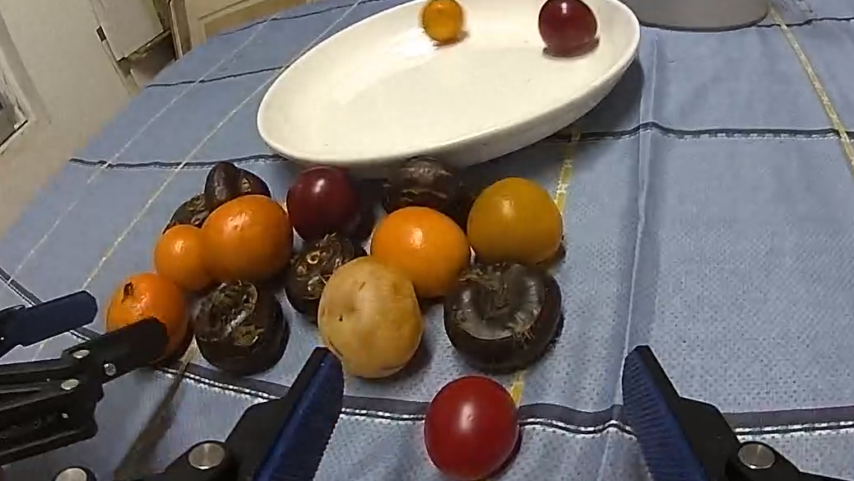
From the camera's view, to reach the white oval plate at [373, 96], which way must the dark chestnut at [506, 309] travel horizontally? left
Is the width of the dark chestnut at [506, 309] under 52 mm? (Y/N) Y
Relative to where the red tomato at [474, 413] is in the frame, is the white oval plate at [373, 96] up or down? up
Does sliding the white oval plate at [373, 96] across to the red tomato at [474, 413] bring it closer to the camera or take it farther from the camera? closer
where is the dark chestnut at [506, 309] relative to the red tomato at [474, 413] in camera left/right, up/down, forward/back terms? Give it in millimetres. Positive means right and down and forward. (10, -26, 31)
